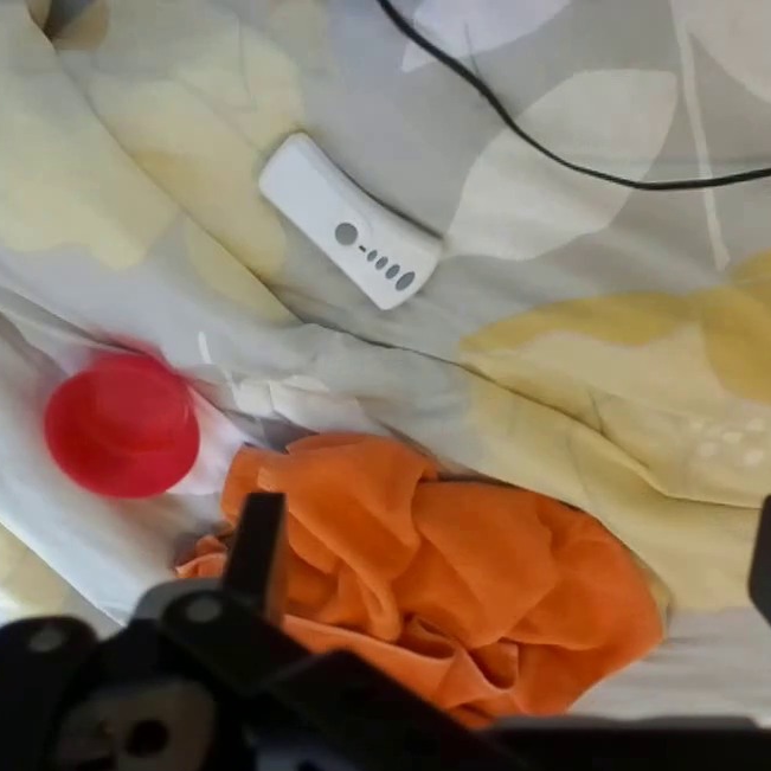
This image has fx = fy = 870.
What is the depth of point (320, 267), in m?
0.61
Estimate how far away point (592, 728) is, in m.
0.10
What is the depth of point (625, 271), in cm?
56.1
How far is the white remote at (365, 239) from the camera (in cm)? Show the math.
Actual size ≈ 13.0 cm
Edge pixels: (268, 161), (422, 284)
Apparent size = √((422 − 268)² + (284 − 161)²) = 197 px
Distance from the camera = focal length × actual size ÷ apparent size = 870 × 13.0 ÷ 197 = 57.4 cm
